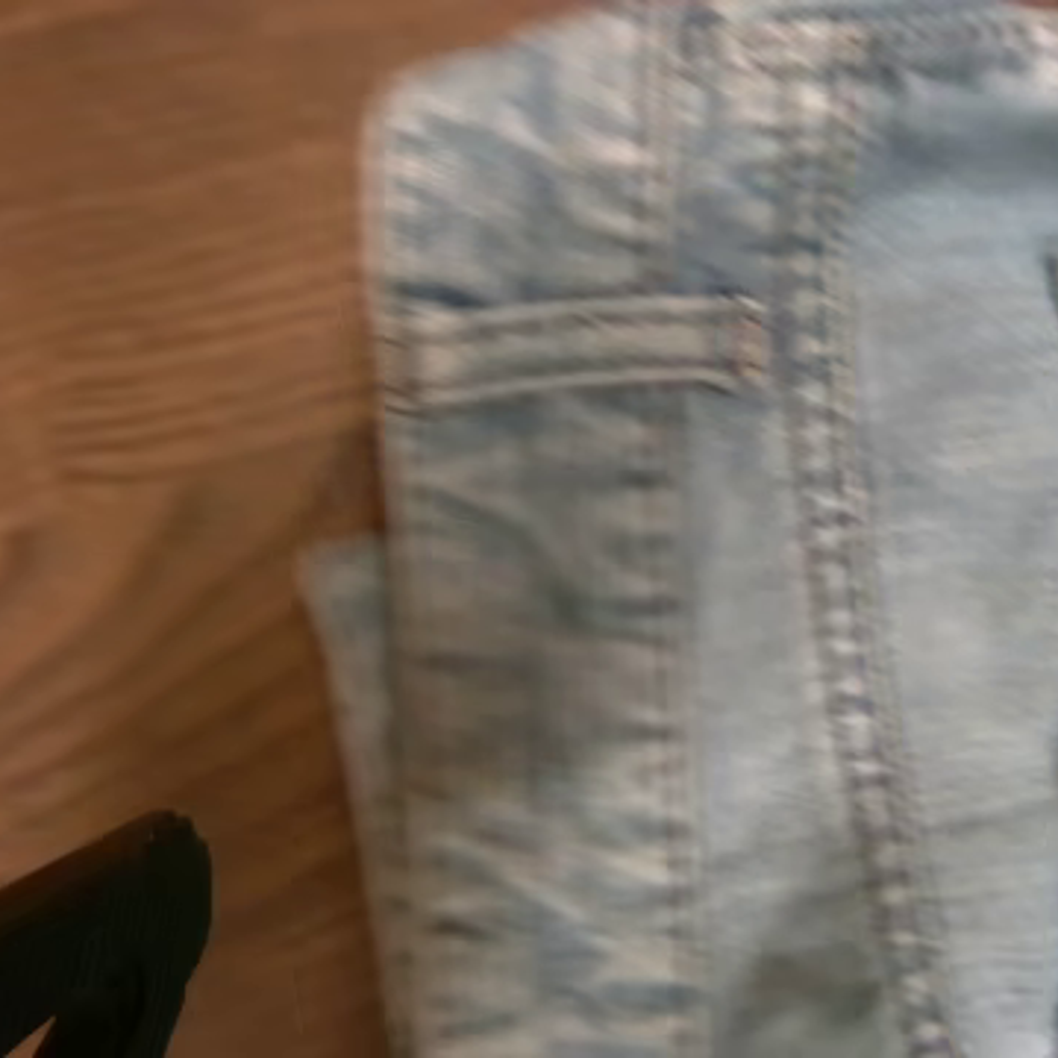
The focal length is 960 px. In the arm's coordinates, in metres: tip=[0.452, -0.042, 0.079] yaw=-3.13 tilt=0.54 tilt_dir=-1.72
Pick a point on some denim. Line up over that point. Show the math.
Denim: pixel (944, 407)
Going straight down, the gripper lands at: (624, 749)
Gap right in the image ≈ 0.059 m
Gap up in the image ≈ 0.064 m
Image right, in the arm's axes = (cos(yaw), sin(yaw)) = (cos(-3.13), sin(-3.13)) = (-1.000, -0.012)
Image up, in the arm's axes = (-sin(yaw), cos(yaw)) = (0.012, -1.000)
Move = gap right × image right + gap up × image up = 0.059 × (-1.000, -0.012) + 0.064 × (0.012, -1.000) = (-0.058, -0.065) m
Target = tip + move = (0.452, -0.042) + (-0.058, -0.065) = (0.394, -0.107) m
Length of the move = √((-0.058)² + (-0.065)²) = 0.087 m
Lined up before moving (within 0.02 m)? 0.087 ≥ 0.02, so no
